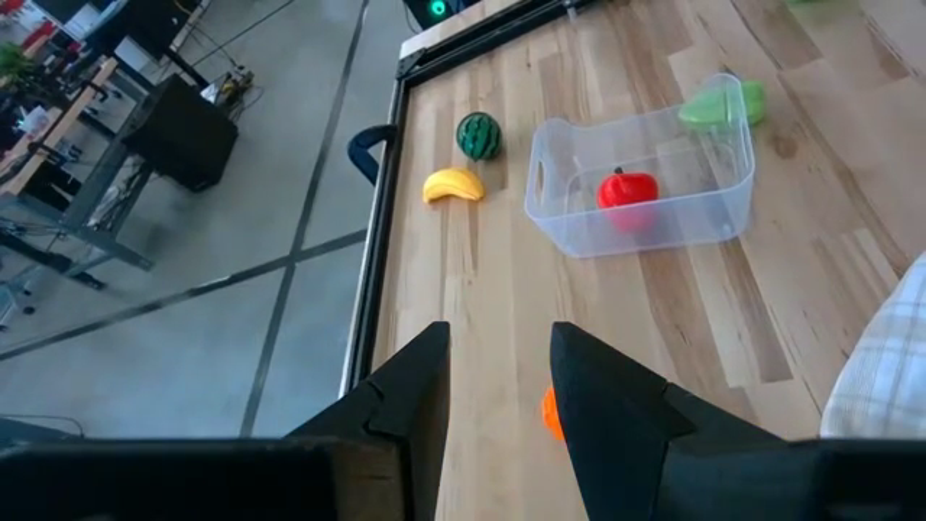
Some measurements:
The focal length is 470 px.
will need to grip the dark green toy, how wide is it
[cm] Answer: 5.7 centimetres
Distance of the dark green toy from the lens in cm? Answer: 60.9 centimetres
